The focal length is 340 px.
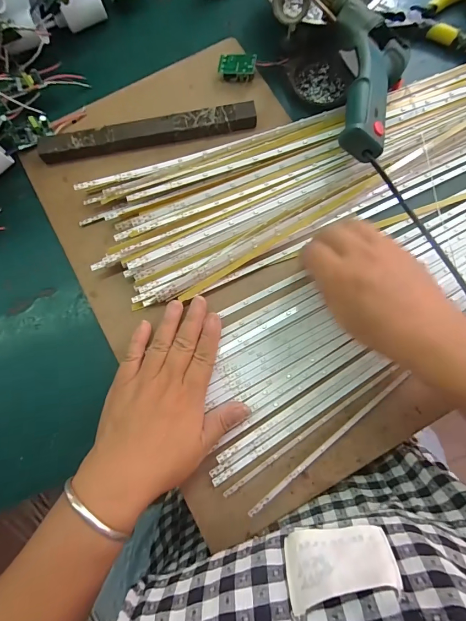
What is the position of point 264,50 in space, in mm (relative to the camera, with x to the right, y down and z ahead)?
(34, -280, 367)

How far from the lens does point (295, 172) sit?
32.4 cm

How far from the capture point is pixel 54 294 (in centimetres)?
32.4

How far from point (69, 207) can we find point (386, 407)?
35.0 centimetres

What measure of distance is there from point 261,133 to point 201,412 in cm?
27.1

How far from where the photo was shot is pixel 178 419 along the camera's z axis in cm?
26.7

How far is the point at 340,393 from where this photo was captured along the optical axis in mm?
296

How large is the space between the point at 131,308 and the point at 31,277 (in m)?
0.107

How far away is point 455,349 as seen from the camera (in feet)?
0.732

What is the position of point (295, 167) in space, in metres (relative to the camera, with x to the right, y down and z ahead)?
(0.060, -0.137, 0.325)

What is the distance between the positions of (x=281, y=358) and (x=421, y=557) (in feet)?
0.539

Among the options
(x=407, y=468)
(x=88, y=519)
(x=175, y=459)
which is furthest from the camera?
(x=407, y=468)

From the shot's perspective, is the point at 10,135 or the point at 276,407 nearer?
the point at 276,407

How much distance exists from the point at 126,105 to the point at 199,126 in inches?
3.32

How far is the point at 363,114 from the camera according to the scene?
289 mm

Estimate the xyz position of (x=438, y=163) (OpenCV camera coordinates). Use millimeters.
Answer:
(204, -146, 337)

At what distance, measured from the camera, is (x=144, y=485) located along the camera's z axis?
0.803ft

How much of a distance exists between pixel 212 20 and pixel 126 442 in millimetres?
451

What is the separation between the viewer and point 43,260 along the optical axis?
0.329m

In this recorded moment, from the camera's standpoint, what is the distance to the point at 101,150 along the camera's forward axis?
341mm

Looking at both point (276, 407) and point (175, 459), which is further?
point (276, 407)

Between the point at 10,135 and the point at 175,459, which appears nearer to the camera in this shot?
the point at 175,459

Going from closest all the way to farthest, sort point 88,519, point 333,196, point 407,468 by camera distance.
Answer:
point 88,519, point 407,468, point 333,196
